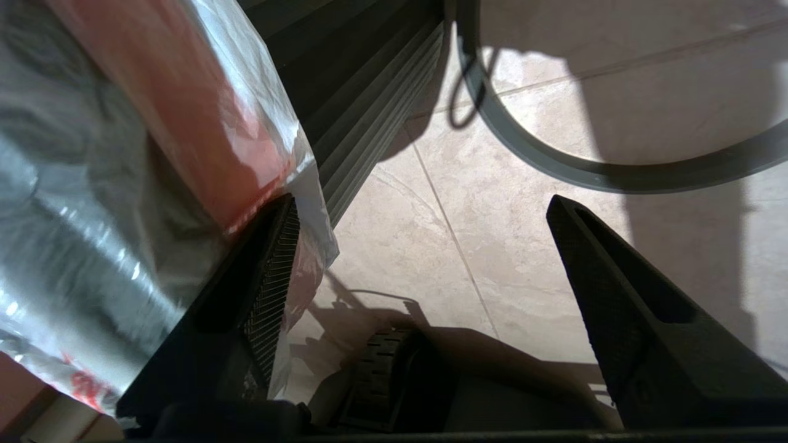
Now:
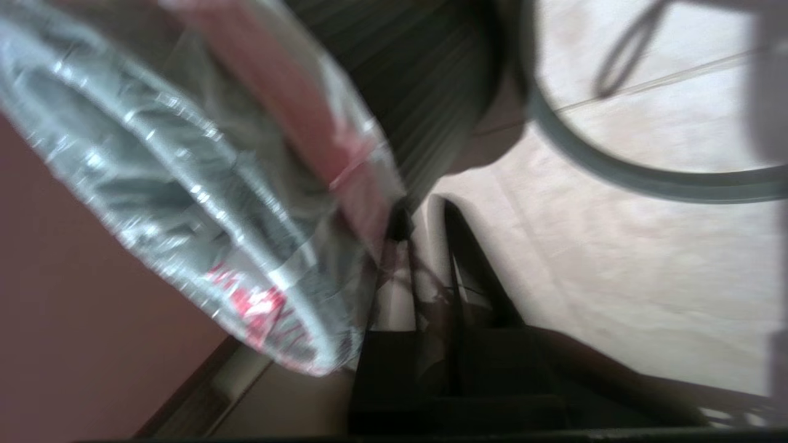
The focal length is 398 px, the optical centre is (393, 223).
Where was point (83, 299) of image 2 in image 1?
out of view
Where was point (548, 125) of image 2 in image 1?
[487, 110]
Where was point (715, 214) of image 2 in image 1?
[632, 204]
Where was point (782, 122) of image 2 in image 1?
[701, 116]
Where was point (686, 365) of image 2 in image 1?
[583, 347]
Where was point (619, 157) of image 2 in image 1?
[552, 147]
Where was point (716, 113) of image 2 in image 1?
[649, 105]
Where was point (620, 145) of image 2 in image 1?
[555, 135]
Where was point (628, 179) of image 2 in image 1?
[562, 170]
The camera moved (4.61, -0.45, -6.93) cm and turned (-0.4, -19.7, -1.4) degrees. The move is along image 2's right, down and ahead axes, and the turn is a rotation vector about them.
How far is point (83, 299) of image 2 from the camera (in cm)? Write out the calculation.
Same point in image 1: out of view, so can't triangulate
Depth: about 67.4 cm
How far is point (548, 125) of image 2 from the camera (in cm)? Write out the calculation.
Same point in image 1: (487, 110)
Lens distortion: small
Without the rotation = (487, 110) rotated by (0.4, 19.7, 1.4) degrees = (655, 93)
Disparity in x = 655 - 548 = 107 px
Pixels from centre = 655 - 393 = 262 px
Depth = (focal length * move right - pixels from centre * move ahead) / disparity = (398 * 4.61 - 262 * (-6.93)) / 107 = (1834.78 - (-1815.66)) / 107 = 3650.44 / 107 = 34.1 cm
